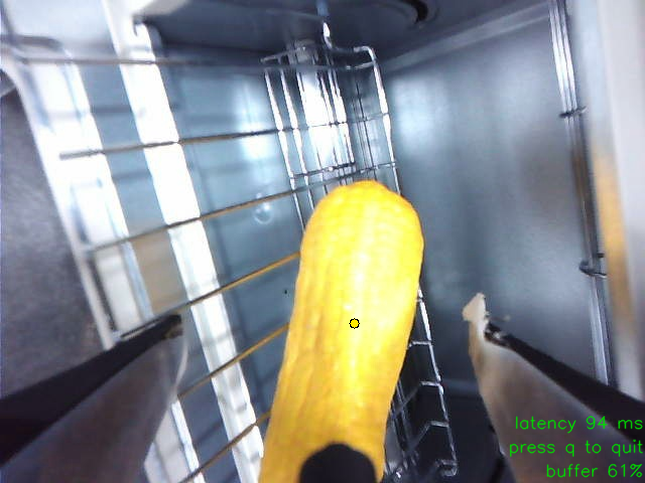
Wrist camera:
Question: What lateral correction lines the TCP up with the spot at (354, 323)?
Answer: 0.3 inches right

